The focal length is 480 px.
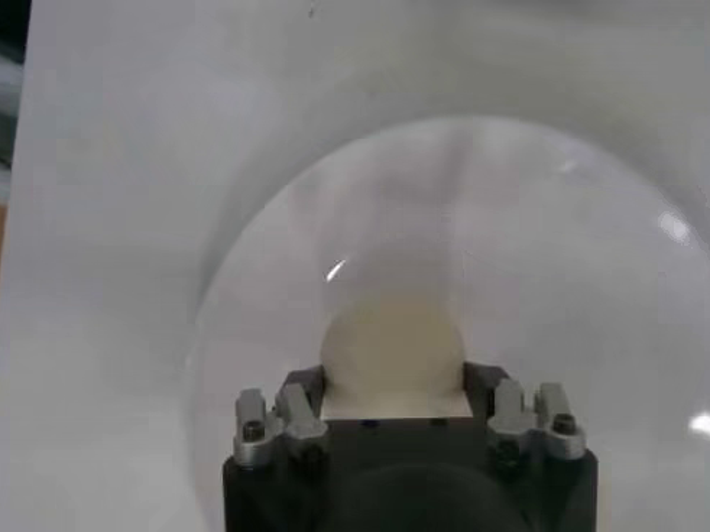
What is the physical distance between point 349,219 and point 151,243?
116 mm

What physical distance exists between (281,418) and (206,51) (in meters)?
0.227

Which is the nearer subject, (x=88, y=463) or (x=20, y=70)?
(x=88, y=463)

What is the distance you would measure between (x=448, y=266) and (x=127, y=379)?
0.642 feet

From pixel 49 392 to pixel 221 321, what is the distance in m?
0.112

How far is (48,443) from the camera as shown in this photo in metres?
0.279

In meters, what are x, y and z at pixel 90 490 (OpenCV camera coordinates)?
(-0.149, 0.127, 0.278)

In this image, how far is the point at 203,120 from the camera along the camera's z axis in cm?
28.8

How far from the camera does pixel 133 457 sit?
0.278m

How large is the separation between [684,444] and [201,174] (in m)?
0.328

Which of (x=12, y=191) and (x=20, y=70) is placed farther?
(x=20, y=70)

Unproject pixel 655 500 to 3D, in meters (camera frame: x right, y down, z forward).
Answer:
(0.179, 0.140, 0.271)

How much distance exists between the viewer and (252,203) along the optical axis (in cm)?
28.6

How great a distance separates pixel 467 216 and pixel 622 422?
156 mm

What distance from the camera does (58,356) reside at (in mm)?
282

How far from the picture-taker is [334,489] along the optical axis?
12.3cm

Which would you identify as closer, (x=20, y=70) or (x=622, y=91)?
(x=622, y=91)

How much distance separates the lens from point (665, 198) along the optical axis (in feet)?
0.917

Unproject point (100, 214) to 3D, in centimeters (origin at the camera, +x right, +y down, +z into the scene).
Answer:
(-14.6, -3.0, 28.5)

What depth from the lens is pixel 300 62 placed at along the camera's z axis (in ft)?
0.951

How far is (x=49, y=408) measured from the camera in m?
0.280
